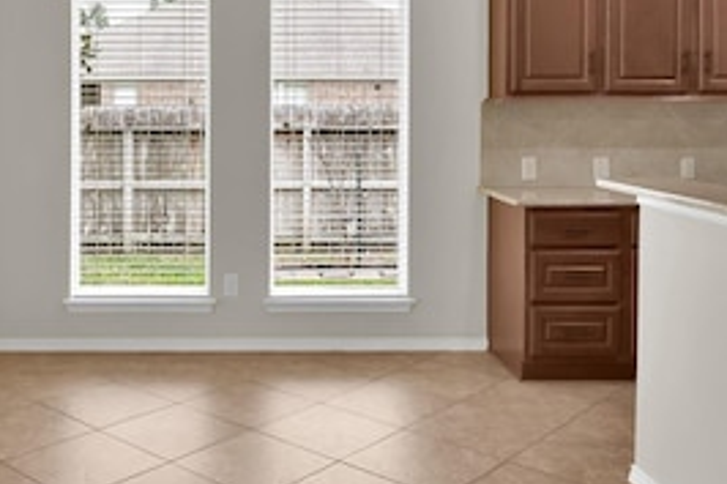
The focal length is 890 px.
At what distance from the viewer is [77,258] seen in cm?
490

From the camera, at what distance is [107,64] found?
4748 millimetres

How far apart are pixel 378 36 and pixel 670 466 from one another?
265cm

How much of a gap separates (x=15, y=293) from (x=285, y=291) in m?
1.52

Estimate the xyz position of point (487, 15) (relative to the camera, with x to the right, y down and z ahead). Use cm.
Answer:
(68, -127, 498)

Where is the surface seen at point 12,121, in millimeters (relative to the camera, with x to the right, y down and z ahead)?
(-1949, -654, 4669)

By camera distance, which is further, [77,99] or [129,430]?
[77,99]

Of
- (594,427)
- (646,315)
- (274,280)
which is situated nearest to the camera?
(646,315)

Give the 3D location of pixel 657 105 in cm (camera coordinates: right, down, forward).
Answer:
(161, -79, 525)

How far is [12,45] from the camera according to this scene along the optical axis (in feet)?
15.1

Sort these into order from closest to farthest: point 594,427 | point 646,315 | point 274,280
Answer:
point 646,315 < point 594,427 < point 274,280

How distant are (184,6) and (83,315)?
1825mm

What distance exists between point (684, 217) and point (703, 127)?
2315 millimetres

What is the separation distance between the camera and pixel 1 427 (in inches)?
148

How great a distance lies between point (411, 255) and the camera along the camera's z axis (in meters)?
5.15

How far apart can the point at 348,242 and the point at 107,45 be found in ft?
5.76

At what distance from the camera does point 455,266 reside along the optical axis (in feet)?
17.1

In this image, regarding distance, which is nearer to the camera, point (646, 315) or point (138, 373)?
point (646, 315)

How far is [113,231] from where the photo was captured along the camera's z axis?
4920 millimetres

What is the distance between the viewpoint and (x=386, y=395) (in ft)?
14.7

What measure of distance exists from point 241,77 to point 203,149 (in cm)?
45

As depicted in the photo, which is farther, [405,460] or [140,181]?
[140,181]

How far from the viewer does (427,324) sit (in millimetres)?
5219
